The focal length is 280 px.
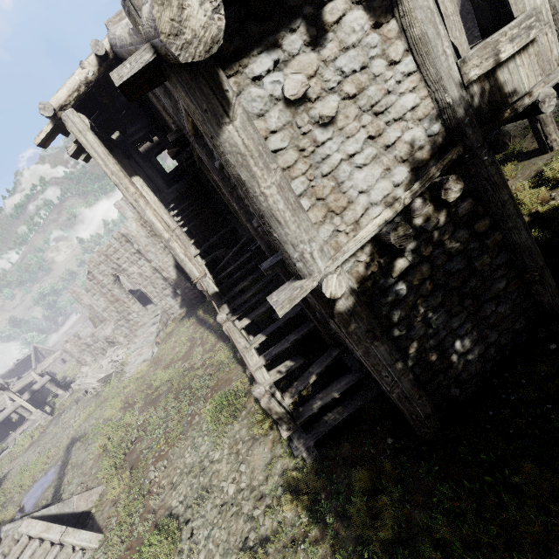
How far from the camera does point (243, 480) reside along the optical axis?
21.6 ft

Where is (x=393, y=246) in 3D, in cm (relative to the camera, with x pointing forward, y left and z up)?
(344, -140, 40)

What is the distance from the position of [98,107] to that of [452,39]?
9388 mm

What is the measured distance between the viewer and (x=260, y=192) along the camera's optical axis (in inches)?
124

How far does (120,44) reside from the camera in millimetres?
5105

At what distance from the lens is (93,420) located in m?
16.0

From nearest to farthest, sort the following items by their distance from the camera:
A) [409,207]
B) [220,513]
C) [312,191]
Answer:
[312,191] → [409,207] → [220,513]

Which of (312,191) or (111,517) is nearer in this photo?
(312,191)

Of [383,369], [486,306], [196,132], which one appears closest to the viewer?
[383,369]

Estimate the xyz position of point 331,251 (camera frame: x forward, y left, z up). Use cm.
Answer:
(355, -66, 35)

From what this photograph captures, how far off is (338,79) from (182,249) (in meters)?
6.00

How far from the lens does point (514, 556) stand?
2.80m

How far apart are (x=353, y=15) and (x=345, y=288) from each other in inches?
122

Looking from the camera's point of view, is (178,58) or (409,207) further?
(409,207)

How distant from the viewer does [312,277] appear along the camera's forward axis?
345cm

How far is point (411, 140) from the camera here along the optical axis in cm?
356

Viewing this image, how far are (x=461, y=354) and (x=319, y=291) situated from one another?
104 inches

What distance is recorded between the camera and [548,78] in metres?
3.83

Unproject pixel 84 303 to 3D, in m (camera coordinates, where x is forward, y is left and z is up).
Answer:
(28.86, 20.16, -2.48)

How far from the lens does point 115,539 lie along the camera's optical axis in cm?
739

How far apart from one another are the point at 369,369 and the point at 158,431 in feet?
32.3

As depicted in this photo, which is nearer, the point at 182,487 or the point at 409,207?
the point at 409,207

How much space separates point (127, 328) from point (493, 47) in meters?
26.5
